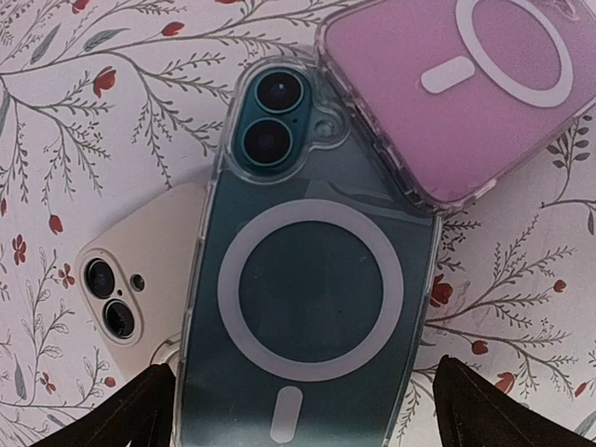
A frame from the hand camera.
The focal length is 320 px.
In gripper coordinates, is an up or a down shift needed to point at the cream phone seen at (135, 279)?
Up.
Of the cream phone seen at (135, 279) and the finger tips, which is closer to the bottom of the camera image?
The finger tips.
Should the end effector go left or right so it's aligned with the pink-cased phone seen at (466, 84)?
Right.
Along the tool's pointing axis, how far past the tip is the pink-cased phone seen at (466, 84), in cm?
3.5cm.
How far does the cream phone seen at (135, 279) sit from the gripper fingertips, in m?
0.071m.
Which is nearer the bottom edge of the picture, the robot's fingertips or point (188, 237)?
The robot's fingertips.
